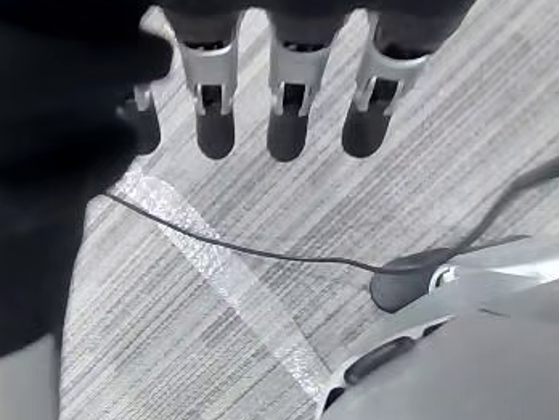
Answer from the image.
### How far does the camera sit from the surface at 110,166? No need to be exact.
7 cm

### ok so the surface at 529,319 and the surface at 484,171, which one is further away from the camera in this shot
the surface at 484,171

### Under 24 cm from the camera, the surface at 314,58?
yes

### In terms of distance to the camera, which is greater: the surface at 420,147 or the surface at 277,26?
the surface at 420,147

